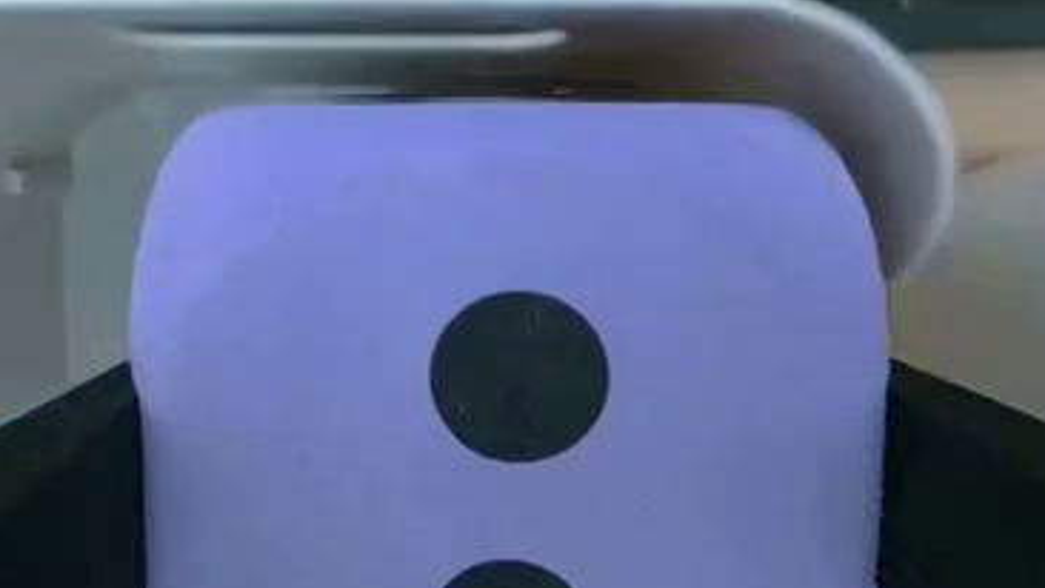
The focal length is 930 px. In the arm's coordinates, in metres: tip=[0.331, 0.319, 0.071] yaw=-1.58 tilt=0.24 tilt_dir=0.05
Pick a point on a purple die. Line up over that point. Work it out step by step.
Purple die: at (506, 412)
Going straight down, the gripper lands at: (498, 378)
Error right in the picture ≈ 0.000 m
Error up in the picture ≈ 0.003 m
Picture right, in the arm's axes = (cos(yaw), sin(yaw)) = (cos(-1.58), sin(-1.58)) = (-0.009, -1.000)
Picture up, in the arm's axes = (-sin(yaw), cos(yaw)) = (1.000, -0.009)
Move = error right × picture right + error up × picture up = 0.000 × (-0.009, -1.000) + 0.003 × (1.000, -0.009) = (0.003, 0.000) m
New position = tip + move = (0.331, 0.319) + (0.003, 0.000) = (0.334, 0.319) m
Distance to move = √(0.003² + 0.000²) = 0.003 m
Already lined up (within 0.02 m)? 0.003 < 0.02, so yes
